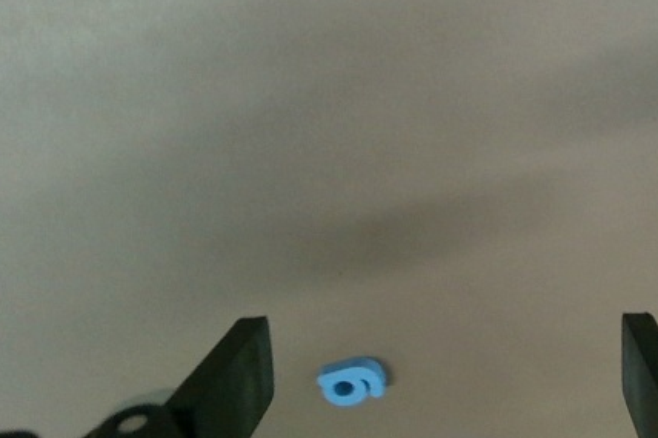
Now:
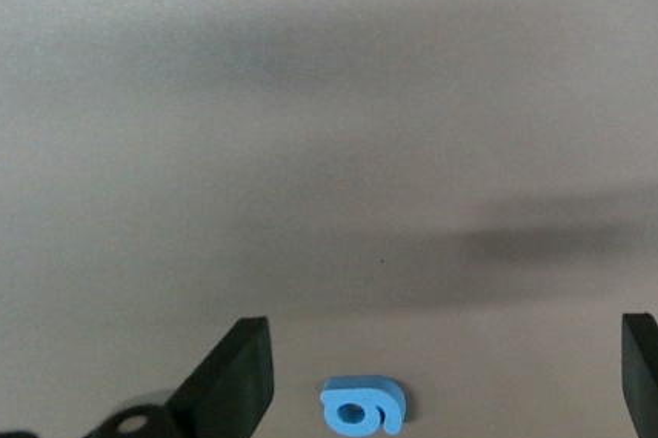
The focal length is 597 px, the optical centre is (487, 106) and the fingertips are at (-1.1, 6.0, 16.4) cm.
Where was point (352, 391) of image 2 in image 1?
[344, 371]
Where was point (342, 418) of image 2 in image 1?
[336, 393]
